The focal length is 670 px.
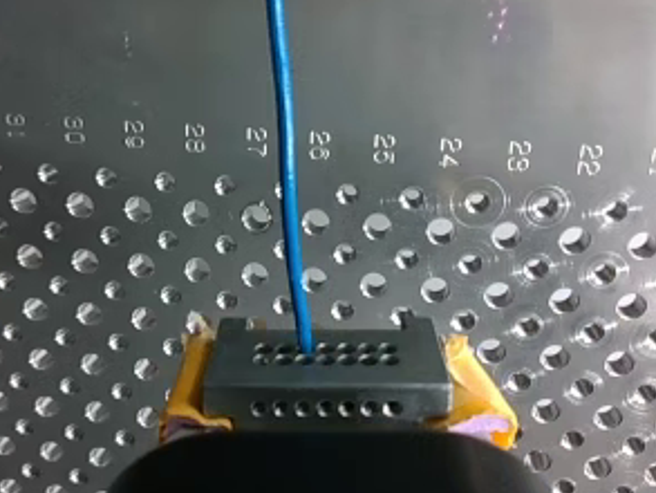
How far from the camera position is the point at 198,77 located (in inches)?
8.17

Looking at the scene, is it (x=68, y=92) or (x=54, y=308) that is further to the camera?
(x=54, y=308)

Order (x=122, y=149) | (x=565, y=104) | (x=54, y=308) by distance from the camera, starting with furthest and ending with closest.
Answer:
(x=54, y=308), (x=122, y=149), (x=565, y=104)

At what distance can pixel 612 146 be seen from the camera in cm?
19.9

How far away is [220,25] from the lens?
20.2cm

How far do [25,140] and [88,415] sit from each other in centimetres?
10.4

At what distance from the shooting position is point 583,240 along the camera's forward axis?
210mm

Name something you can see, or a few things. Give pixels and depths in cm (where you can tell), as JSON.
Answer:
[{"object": "blue cable", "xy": [287, 166]}, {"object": "perforated table", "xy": [565, 312], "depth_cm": 21.7}]

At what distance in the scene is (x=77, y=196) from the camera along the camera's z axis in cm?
22.5

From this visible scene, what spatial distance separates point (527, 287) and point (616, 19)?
3.21 inches

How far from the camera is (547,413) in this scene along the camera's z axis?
23.0 centimetres

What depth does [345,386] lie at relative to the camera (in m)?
0.108

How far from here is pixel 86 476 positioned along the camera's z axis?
263mm

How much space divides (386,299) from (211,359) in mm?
112

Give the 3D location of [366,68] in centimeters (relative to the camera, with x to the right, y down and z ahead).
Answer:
(1.1, -5.3, 20.1)

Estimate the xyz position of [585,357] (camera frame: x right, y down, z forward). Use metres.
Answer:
(0.084, 0.036, 0.221)

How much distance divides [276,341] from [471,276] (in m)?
0.111

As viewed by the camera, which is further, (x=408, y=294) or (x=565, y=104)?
(x=408, y=294)
